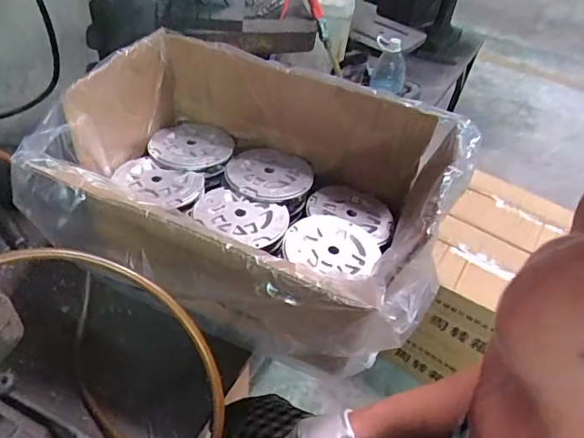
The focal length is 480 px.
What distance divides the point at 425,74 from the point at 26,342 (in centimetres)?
157.5

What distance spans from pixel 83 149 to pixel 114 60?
0.430 feet

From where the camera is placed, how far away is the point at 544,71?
240.5cm

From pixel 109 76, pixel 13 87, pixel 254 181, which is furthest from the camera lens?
pixel 13 87

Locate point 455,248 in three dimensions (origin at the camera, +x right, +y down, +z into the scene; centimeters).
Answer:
(41.2, 7.4, 123.5)

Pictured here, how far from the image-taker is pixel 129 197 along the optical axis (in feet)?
2.067

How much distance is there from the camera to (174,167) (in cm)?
74.0

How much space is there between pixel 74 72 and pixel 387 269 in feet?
3.914

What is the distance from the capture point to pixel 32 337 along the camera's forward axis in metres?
0.730

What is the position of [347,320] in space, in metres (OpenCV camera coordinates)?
(0.055, 0.100, 0.477)

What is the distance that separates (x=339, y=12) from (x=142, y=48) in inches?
23.72

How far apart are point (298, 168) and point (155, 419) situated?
0.425 m

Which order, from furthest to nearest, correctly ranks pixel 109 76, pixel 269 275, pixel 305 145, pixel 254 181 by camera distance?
pixel 305 145 > pixel 254 181 > pixel 109 76 > pixel 269 275

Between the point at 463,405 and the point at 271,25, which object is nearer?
the point at 463,405

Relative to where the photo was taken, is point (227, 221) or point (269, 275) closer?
point (269, 275)

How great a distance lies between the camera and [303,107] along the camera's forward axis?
77.4 cm

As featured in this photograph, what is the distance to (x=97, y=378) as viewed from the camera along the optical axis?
0.683 meters

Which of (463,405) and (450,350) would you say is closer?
(463,405)

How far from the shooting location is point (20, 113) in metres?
1.066

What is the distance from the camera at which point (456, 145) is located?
614 mm

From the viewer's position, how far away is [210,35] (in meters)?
0.814

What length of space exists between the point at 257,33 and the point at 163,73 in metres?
0.189

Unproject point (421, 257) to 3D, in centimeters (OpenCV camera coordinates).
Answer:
(13.7, 4.1, 51.7)
